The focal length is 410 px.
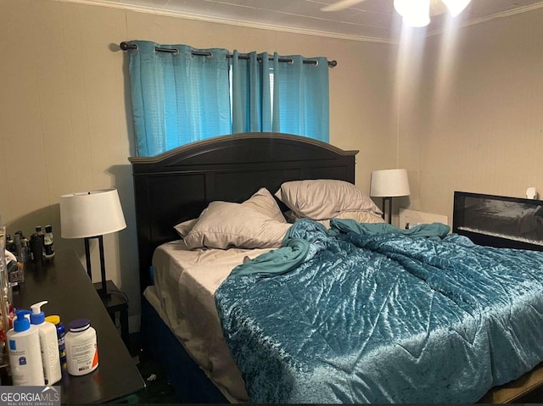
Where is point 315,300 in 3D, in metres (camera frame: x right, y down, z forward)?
(0.18, 0.41, 1.72)

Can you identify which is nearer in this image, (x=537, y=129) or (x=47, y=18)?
(x=47, y=18)

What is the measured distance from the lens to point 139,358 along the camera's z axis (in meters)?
2.61

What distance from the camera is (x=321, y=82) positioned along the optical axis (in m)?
3.49

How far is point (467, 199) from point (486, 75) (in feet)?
3.38

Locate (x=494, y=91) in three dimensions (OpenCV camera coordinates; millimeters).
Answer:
(1779, -888, 3311)

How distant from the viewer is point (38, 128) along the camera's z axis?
2592mm

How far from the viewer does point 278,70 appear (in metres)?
3.29

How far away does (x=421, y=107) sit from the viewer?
3906 mm

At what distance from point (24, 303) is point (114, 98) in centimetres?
170

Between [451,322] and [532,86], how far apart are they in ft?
7.79

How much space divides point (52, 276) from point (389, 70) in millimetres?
3413

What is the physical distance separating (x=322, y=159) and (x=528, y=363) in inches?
83.6

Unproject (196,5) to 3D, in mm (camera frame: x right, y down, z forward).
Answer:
(-511, -1346, 2820)

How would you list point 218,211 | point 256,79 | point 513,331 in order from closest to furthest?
point 513,331 → point 218,211 → point 256,79

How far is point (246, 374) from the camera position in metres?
1.46

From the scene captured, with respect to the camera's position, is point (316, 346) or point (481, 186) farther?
point (481, 186)

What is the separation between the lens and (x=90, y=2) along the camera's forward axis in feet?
8.73

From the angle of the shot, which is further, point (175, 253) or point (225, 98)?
point (225, 98)

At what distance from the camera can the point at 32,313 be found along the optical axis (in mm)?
993

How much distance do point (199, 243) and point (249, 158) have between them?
0.86m

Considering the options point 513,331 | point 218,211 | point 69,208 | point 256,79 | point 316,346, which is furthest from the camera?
point 256,79

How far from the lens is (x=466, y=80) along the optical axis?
350 centimetres
